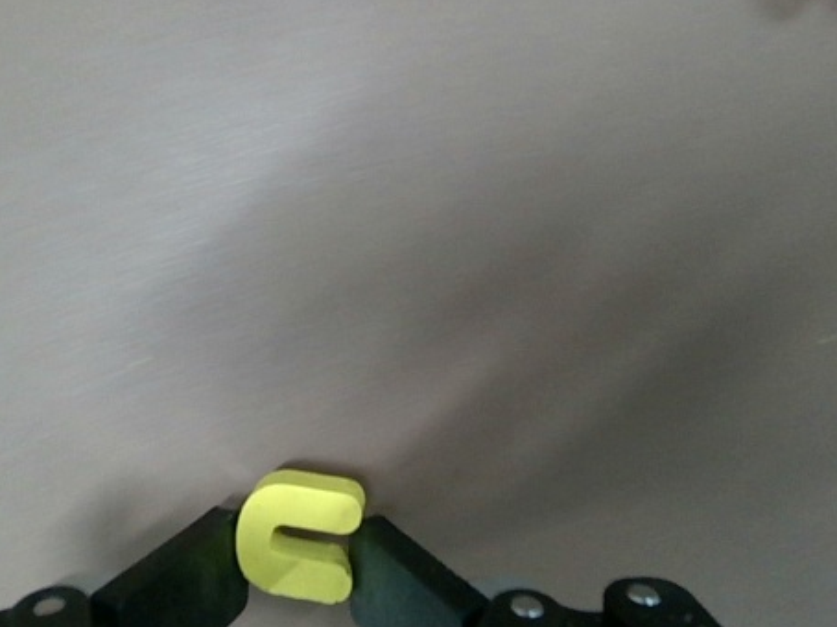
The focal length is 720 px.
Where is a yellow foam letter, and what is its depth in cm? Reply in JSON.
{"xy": [306, 568], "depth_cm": 14.1}
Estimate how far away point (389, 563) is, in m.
0.13
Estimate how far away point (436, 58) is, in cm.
15.0
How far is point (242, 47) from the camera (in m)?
0.15
